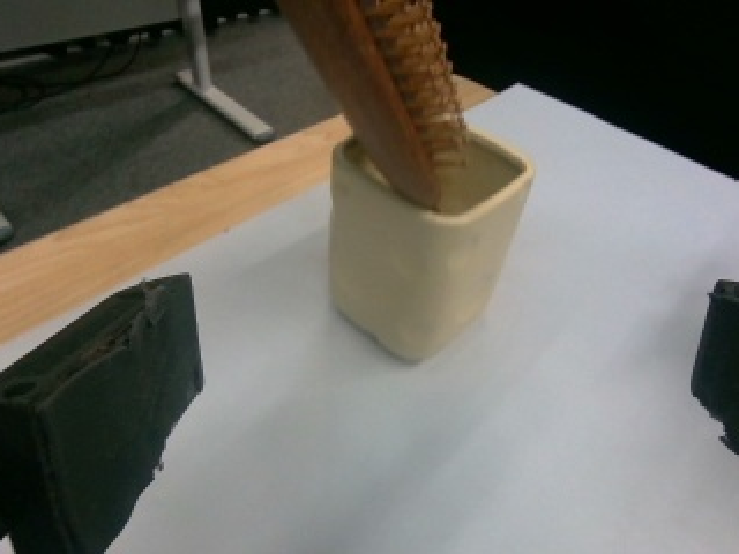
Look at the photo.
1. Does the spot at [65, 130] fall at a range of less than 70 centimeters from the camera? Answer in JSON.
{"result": false}
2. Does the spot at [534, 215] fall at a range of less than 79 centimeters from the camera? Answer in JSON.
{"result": true}
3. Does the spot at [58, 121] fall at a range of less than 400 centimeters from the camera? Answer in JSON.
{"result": true}
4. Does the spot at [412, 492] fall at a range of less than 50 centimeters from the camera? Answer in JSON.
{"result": true}
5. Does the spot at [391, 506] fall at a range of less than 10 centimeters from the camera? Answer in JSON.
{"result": false}
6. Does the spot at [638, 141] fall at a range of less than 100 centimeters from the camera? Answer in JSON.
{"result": true}
